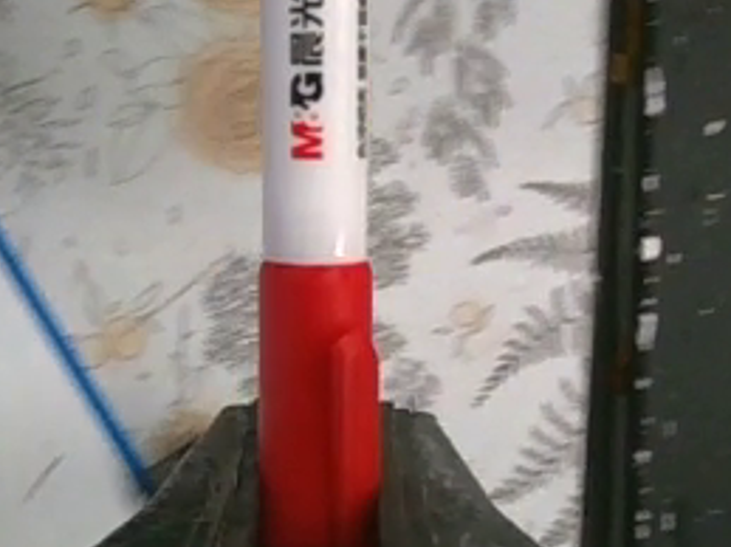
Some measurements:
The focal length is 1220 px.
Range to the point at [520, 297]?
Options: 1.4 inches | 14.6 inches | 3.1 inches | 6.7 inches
14.6 inches
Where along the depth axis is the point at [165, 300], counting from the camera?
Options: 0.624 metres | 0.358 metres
0.358 metres
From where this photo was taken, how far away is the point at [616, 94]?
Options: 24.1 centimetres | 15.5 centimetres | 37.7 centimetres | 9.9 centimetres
37.7 centimetres
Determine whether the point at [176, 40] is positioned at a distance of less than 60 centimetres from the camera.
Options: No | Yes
Yes
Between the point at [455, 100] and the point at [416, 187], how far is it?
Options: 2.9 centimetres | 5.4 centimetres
2.9 centimetres
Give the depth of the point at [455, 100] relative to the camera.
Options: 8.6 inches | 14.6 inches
14.6 inches
